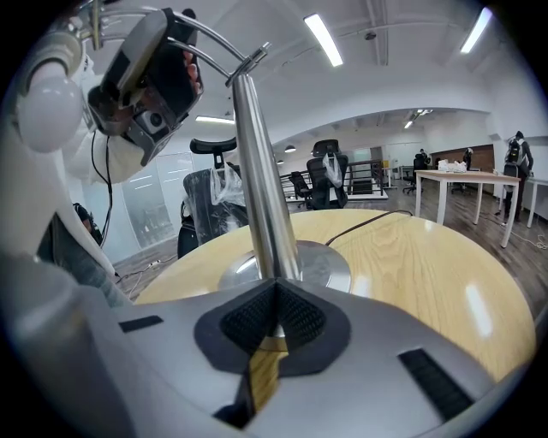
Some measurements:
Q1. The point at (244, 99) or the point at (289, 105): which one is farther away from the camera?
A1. point at (289, 105)

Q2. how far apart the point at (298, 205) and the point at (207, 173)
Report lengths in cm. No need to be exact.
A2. 317

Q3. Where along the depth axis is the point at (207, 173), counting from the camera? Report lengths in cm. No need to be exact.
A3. 80

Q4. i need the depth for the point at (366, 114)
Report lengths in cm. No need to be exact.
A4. 224

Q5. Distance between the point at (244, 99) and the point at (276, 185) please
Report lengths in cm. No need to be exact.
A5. 9

